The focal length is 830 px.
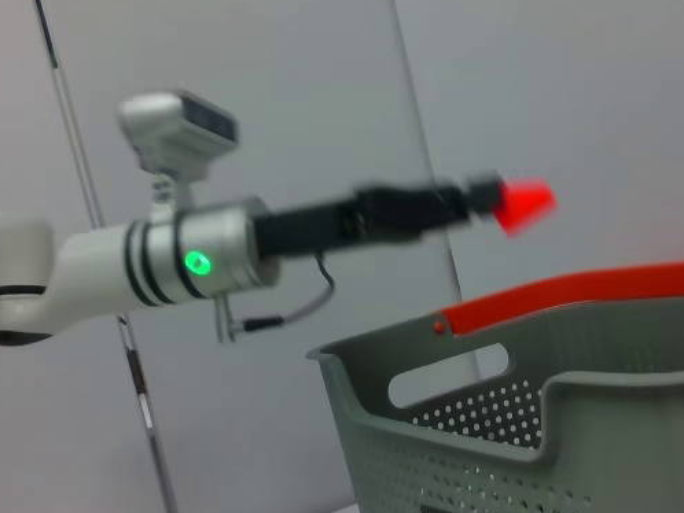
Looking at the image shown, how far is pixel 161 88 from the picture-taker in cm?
80.5

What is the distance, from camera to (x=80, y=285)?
1.744ft

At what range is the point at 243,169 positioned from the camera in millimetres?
830

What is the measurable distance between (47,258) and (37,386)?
0.836 ft

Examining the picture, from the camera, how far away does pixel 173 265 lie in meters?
0.516

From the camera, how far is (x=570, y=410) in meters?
0.334

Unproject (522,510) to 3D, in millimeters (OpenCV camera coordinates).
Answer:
(82, 116, 384)

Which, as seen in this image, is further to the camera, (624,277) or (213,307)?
(213,307)

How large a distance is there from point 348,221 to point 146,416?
39.1cm

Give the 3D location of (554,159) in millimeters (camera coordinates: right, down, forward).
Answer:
(186, -85, 740)

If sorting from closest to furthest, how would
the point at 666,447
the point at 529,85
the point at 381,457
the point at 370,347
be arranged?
the point at 666,447
the point at 381,457
the point at 370,347
the point at 529,85

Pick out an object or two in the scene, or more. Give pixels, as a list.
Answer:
- red block (526, 202)

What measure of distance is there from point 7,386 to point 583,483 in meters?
0.573

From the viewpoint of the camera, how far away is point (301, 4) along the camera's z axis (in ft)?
2.802

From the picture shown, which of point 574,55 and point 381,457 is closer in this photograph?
point 381,457

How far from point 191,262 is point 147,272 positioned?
0.099ft

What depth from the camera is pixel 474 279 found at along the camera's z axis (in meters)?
0.879

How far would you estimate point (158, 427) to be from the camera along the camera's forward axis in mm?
795
